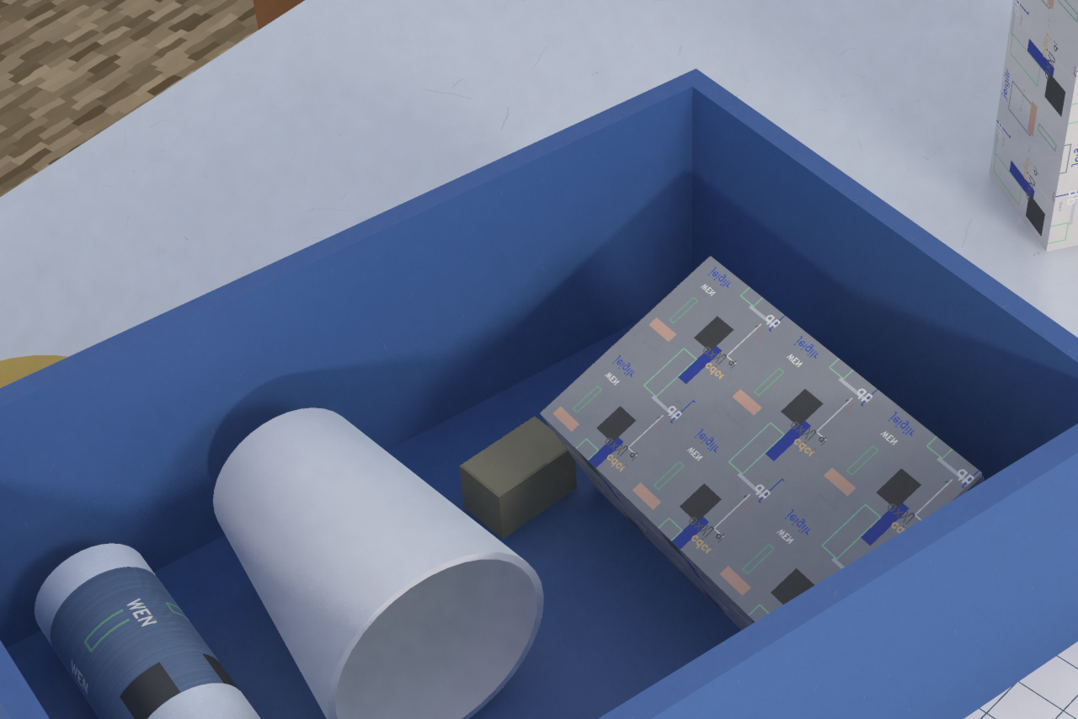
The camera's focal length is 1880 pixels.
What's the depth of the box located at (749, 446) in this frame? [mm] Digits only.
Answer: 700
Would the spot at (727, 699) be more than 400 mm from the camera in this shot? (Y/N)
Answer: Y
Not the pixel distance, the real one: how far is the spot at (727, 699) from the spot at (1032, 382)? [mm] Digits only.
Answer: 191
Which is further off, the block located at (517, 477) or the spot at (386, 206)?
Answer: spot at (386, 206)
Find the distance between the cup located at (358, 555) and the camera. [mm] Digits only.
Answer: 658
